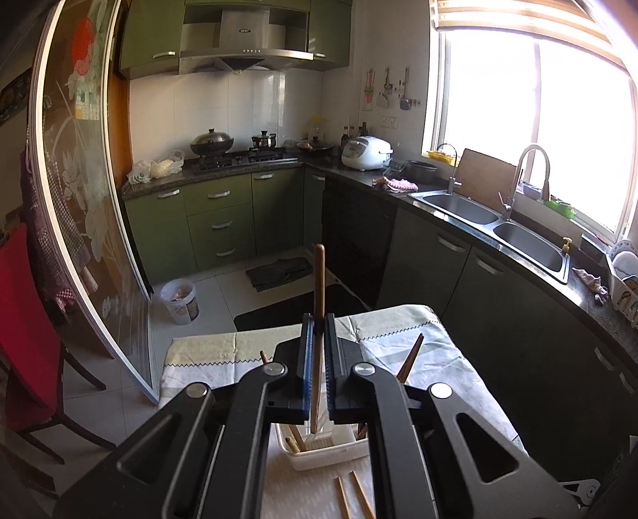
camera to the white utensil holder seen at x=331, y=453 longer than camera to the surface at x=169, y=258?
nope

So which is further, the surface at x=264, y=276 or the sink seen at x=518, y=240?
The surface at x=264, y=276 is further away.

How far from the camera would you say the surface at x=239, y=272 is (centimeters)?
The depth is 183.4 cm.

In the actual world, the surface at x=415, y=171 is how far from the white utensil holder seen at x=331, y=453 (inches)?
It's about 57.6 in.

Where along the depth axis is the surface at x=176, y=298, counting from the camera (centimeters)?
I'd say 138.0 cm.

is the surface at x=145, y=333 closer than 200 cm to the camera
yep

